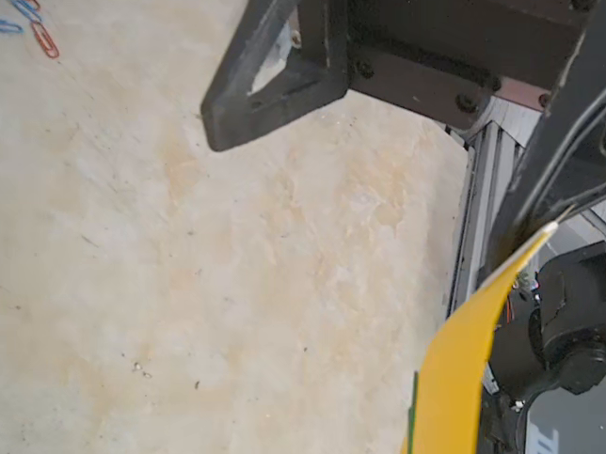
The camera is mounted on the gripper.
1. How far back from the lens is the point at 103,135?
Around 0.439 meters.
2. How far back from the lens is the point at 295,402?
Around 0.429 meters.
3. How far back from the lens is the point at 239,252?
Around 0.456 meters.
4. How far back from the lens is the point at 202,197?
Around 0.461 meters.
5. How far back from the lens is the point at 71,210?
Around 0.404 meters.
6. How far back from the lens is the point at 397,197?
Around 0.579 meters.
